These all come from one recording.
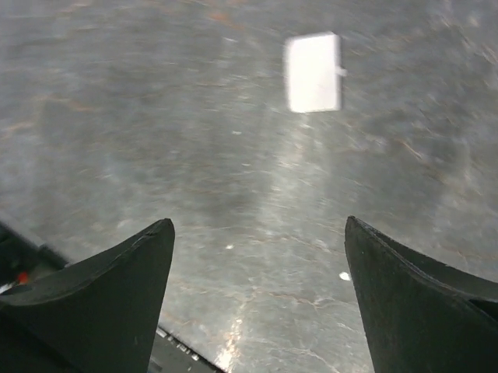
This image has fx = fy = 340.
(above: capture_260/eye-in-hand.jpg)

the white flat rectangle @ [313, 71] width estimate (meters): 0.042
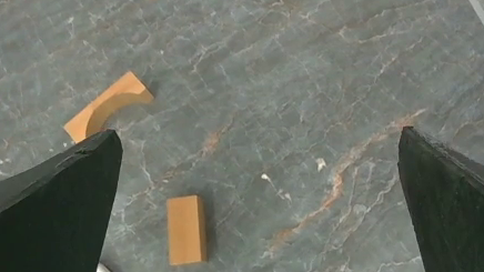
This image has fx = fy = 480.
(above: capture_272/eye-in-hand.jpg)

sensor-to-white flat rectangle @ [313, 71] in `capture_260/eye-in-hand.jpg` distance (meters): 0.228
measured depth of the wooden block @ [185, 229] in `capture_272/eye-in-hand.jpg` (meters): 0.369
